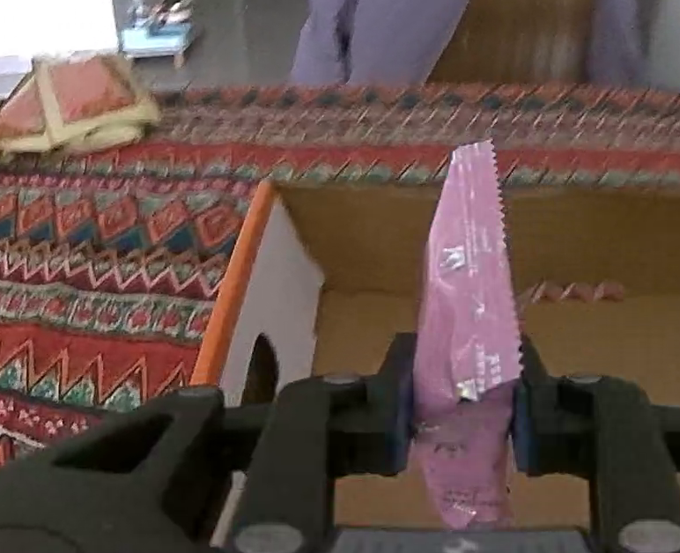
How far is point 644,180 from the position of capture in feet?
1.438

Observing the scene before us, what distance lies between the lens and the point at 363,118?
52.2cm

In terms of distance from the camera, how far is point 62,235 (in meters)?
0.411

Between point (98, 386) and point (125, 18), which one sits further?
point (125, 18)

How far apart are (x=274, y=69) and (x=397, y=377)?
2529 mm

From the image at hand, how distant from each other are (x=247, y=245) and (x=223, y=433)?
18.6 centimetres

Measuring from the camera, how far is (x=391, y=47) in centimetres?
105.9

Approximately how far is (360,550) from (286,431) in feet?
0.092

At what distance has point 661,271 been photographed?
333 millimetres

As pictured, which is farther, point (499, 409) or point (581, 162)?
point (581, 162)

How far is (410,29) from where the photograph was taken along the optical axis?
1.034 metres

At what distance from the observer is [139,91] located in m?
0.533

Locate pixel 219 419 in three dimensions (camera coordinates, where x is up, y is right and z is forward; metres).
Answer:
(-0.022, -0.019, 0.098)

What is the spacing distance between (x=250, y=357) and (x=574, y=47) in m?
0.989

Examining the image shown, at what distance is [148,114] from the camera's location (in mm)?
509

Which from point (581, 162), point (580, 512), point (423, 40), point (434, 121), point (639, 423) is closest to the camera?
point (639, 423)

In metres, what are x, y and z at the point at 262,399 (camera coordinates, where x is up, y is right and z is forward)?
(-0.050, -0.032, 0.264)

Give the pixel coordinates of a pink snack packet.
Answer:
(470, 305)
